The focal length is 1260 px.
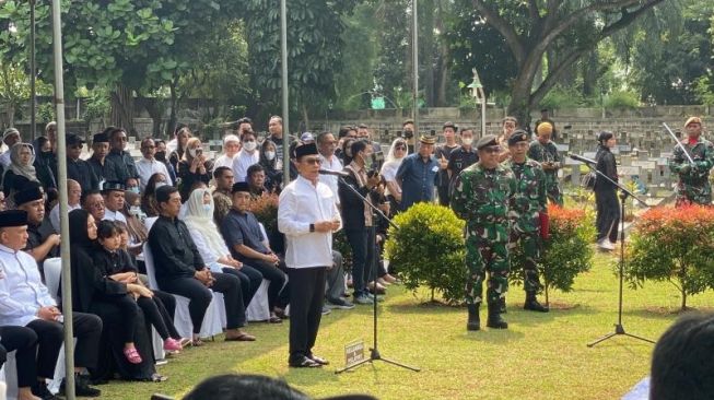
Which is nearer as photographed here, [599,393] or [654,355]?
[654,355]

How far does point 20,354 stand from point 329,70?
2107 centimetres

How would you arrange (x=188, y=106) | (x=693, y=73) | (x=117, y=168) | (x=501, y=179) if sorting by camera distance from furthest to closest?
(x=693, y=73), (x=188, y=106), (x=117, y=168), (x=501, y=179)

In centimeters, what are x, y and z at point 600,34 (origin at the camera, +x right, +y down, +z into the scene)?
(663, -450, 3425)

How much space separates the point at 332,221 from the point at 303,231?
0.85 feet

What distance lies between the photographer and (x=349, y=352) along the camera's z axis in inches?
381

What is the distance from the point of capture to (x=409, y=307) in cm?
1355

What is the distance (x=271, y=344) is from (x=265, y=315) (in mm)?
1476

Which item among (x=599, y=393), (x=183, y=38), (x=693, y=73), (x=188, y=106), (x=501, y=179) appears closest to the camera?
(x=599, y=393)

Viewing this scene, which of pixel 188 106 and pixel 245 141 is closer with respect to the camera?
pixel 245 141

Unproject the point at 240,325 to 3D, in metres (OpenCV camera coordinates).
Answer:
(-1.07, 1.15, 11.53)

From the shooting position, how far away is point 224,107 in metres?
41.3

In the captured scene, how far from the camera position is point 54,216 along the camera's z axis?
1137cm

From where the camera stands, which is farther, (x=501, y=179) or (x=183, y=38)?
(x=183, y=38)

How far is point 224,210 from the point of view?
12492 millimetres

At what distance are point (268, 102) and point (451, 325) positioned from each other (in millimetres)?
27956

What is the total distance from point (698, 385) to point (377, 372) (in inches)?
293

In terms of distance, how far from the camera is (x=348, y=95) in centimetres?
5188

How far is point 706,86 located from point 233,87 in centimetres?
1876

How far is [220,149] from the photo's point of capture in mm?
31219

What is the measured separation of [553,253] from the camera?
13109mm

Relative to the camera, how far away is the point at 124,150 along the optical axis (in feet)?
47.5

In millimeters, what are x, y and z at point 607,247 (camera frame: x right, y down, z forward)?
(3832, 728, 19281)
